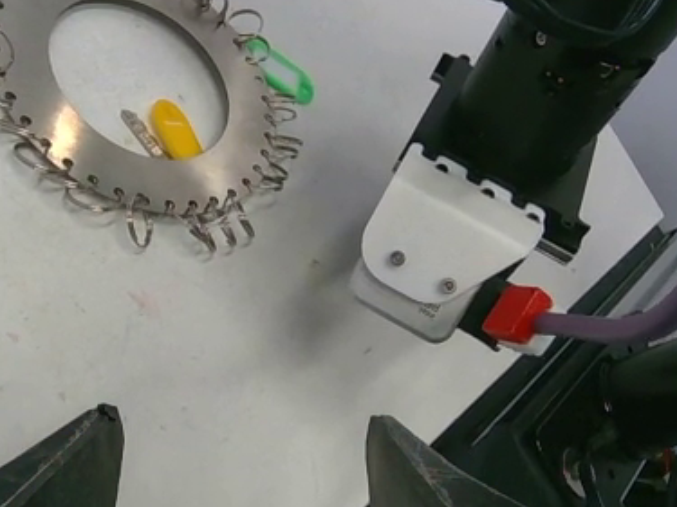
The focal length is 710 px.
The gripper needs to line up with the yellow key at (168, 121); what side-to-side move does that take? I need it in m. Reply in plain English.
The off-center distance of the yellow key at (168, 121) from the gripper centerline is 0.040 m left.
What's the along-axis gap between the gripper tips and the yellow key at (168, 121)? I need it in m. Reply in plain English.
The forward distance from the fingertips along the approach axis to the yellow key at (168, 121) is 0.197 m.
